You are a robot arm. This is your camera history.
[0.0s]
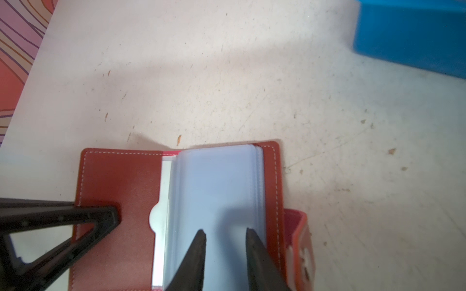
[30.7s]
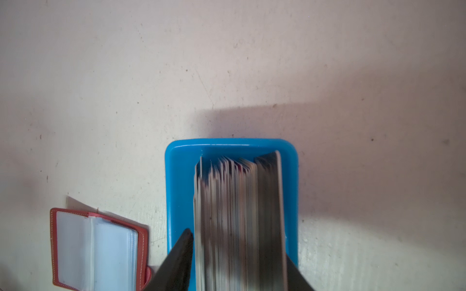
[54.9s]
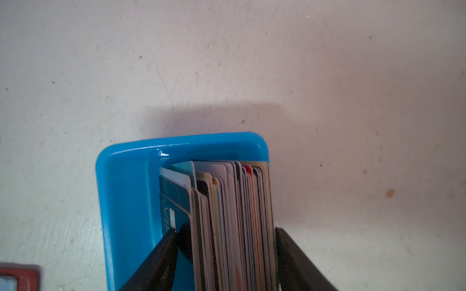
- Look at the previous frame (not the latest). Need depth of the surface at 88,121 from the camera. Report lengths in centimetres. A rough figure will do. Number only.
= 22
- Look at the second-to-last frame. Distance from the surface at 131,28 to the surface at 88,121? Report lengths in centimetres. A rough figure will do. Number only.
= 13
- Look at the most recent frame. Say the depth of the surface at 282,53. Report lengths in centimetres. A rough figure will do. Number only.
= 13
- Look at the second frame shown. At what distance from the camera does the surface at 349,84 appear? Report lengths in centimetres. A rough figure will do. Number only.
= 12
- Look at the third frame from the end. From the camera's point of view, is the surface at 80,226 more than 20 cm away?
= No
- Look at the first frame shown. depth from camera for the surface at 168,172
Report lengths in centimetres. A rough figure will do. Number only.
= 14
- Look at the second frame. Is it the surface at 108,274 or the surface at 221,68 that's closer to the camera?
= surface at 221,68
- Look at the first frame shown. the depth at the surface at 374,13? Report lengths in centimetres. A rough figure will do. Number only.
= 8
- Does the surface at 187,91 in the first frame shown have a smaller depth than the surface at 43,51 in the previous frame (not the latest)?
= Yes
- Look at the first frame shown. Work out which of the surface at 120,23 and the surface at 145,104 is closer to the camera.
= surface at 145,104
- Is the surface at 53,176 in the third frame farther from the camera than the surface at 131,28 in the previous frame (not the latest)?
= No
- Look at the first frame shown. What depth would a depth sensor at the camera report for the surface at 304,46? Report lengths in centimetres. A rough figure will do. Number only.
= 12
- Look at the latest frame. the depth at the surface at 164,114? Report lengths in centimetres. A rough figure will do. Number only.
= 13
